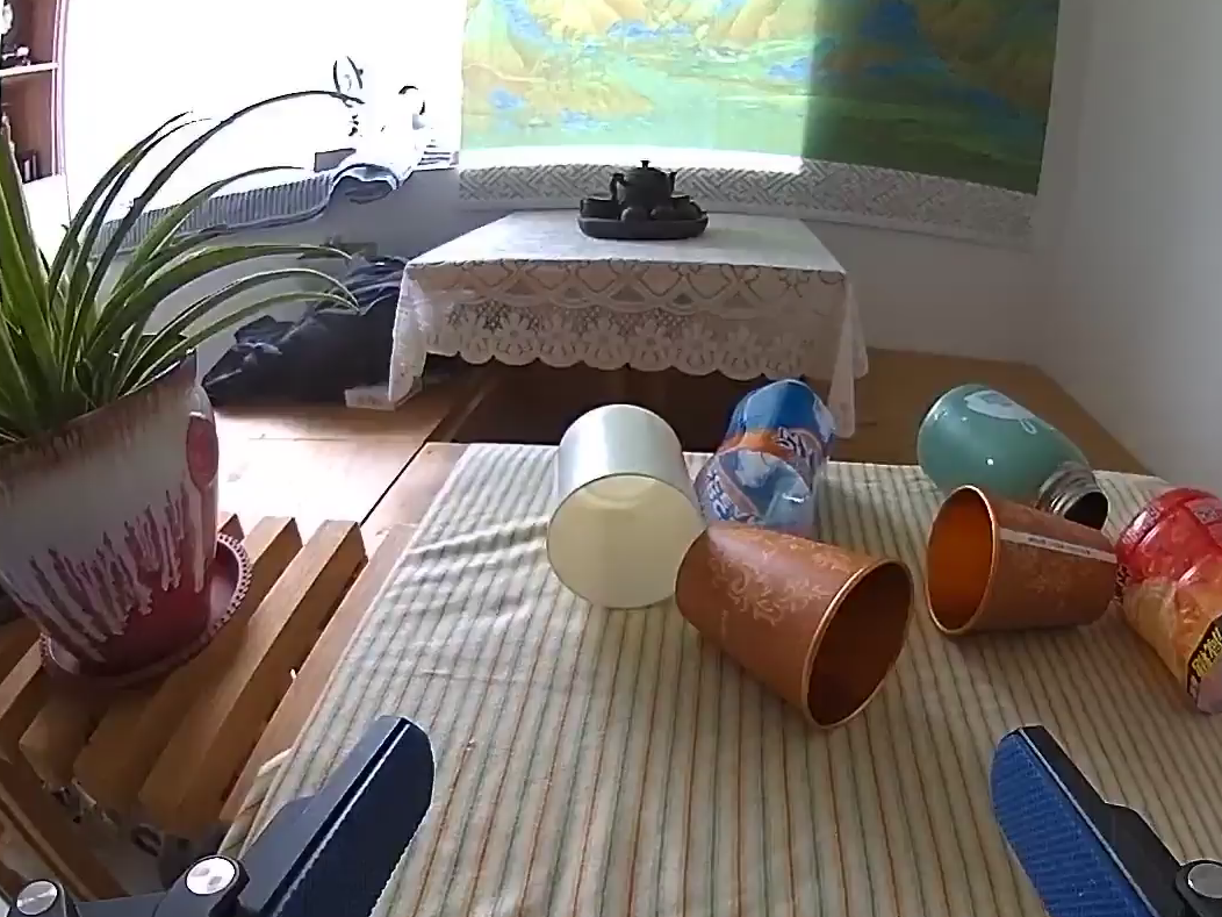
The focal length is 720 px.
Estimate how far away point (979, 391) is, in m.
0.438
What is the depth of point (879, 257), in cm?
168.2
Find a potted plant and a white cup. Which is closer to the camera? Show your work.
Potted plant: pixel (113, 530), depth ≈ 23.4 cm
White cup: pixel (623, 525), depth ≈ 32.0 cm
Depths: 23.4 < 32.0
Answer: potted plant
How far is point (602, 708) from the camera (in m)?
0.288
